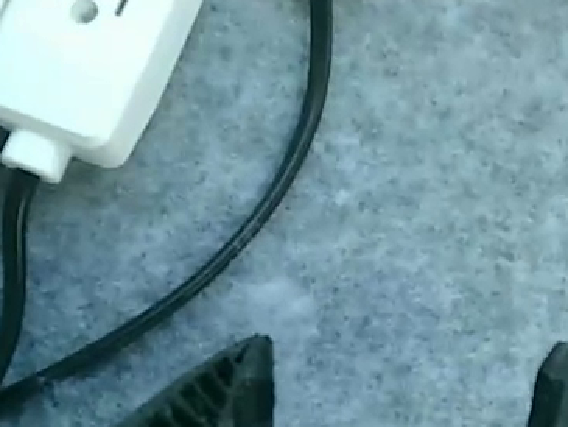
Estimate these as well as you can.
Give me the depth of point [318, 208]. In centimetres, please. Round it. Reply in plain English.
Answer: About 16 cm.
Tell me how far it is between point [452, 63] and point [241, 7]. In centimetres, please. Round it. Reply in plain English.
Answer: It comes to 5 cm.
what is distance between point [14, 416] and point [100, 257]
In centimetres, please. Round it. Reply in plain English.
Answer: About 4 cm.
distance from camera to point [241, 7], in centimetres? Round it. Reply in plain English.
Answer: About 17 cm.
